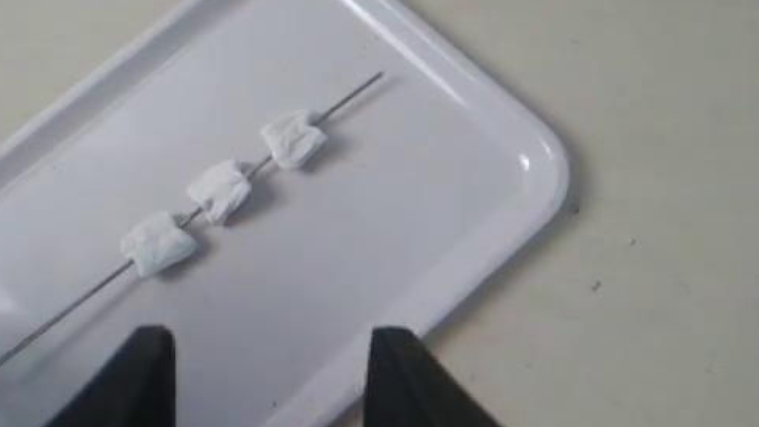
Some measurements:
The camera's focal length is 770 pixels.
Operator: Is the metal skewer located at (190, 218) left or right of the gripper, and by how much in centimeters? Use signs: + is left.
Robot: 3.6
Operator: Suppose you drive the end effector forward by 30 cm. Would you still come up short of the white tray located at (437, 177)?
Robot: nope
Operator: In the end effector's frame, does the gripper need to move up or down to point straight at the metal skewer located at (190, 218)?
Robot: down
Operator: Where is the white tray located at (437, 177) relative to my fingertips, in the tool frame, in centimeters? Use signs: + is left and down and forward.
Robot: (-7.4, 4.7, 21.6)
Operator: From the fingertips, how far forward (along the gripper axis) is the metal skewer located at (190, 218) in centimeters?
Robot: 21.9
